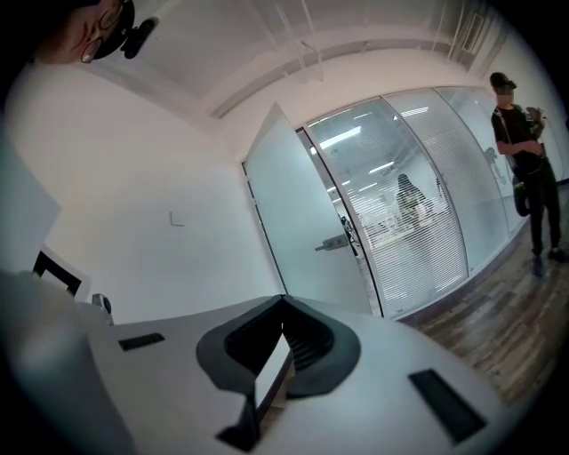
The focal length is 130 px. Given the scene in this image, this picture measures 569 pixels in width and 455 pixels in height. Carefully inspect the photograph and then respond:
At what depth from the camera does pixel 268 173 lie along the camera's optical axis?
1.247m

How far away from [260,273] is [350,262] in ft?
2.715

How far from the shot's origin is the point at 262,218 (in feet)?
4.932

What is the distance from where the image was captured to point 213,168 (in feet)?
3.775

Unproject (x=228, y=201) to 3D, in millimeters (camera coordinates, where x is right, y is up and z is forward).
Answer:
(-532, 251, 1204)

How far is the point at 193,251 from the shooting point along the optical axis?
0.713 meters

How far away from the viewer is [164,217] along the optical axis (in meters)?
0.601

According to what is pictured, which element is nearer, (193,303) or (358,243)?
(193,303)

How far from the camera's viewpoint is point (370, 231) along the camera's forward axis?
111.2 centimetres

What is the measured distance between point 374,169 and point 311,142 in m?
0.729

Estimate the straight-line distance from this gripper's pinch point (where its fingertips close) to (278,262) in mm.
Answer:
1354

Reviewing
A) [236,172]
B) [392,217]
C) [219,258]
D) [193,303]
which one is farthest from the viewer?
[236,172]

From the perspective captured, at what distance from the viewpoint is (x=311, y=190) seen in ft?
2.960

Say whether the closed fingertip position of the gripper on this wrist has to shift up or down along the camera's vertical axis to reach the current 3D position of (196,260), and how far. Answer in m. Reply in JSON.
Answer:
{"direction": "down", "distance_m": 0.146}

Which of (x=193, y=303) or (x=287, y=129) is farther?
(x=287, y=129)

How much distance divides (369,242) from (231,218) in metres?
1.279

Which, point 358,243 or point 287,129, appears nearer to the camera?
point 287,129

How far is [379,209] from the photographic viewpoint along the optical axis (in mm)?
1087

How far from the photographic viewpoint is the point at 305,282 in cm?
114.5

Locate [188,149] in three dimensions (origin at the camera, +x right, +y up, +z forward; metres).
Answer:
(-0.813, 0.661, 0.895)

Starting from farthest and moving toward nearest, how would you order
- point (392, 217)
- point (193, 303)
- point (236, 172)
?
1. point (236, 172)
2. point (392, 217)
3. point (193, 303)

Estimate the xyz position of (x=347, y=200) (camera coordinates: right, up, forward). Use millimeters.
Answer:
(594, 258, 1182)

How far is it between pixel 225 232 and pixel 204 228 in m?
0.193

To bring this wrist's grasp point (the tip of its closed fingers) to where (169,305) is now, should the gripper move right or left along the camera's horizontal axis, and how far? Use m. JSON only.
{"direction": "left", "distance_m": 0.538}

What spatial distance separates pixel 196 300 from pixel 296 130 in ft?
6.136

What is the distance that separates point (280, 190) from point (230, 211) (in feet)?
1.621

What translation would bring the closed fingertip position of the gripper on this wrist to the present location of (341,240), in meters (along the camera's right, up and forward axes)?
(0.363, -0.025, 0.681)
